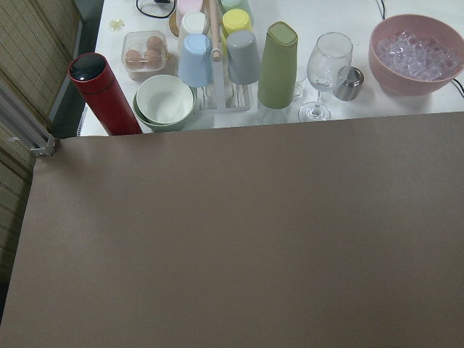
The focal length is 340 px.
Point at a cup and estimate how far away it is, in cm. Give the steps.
Location: (196, 65)
Edges: (195, 34), (195, 86)
Size in the image = 86 - 34 = 52 px
True size ~ 10.0 cm
Depth = focal length * true size / size in the image = 340 * 10.0 / 52 = 65.4 cm
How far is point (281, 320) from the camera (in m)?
0.467
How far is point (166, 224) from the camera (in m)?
0.539
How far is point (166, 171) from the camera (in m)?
0.583
